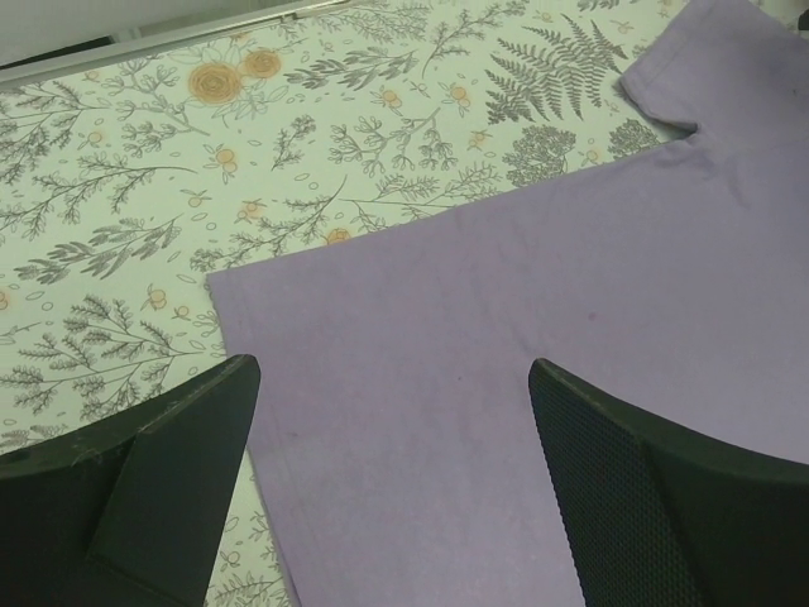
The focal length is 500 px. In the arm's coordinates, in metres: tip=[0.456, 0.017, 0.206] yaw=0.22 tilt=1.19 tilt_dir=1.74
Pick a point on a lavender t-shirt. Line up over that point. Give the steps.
Lavender t-shirt: pixel (650, 272)
Going straight down, the gripper lands at: (355, 420)
Error right in the picture ≈ 0.227 m
Error up in the picture ≈ 0.115 m
Picture right, in the arm's axes = (cos(yaw), sin(yaw)) = (cos(0.22), sin(0.22)) = (0.976, 0.218)
Picture up, in the arm's axes = (-sin(yaw), cos(yaw)) = (-0.218, 0.976)
Move = error right × picture right + error up × picture up = 0.227 × (0.976, 0.218) + 0.115 × (-0.218, 0.976) = (0.196, 0.162) m
Target = tip + move = (0.456, 0.017) + (0.196, 0.162) = (0.652, 0.179) m
Length of the move = √(0.196² + 0.162²) = 0.254 m
Lined up before moving (within 0.02 m)? 0.254 ≥ 0.02, so no
